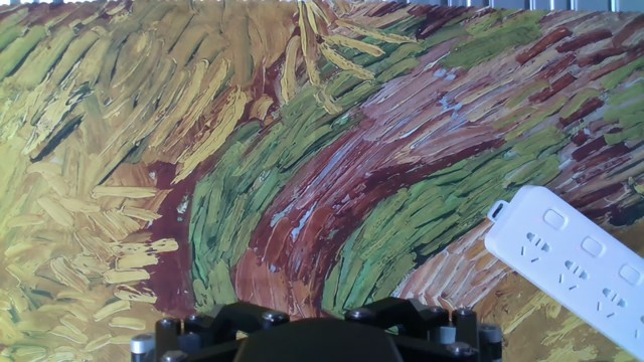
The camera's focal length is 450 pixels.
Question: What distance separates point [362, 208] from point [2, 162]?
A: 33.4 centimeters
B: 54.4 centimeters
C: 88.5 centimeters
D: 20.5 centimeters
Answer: A

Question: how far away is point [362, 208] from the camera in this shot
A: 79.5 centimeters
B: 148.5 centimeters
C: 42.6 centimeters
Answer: C

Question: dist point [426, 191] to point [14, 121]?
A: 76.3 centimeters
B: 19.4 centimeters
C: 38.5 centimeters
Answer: C

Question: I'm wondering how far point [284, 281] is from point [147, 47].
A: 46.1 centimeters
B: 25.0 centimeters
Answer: B

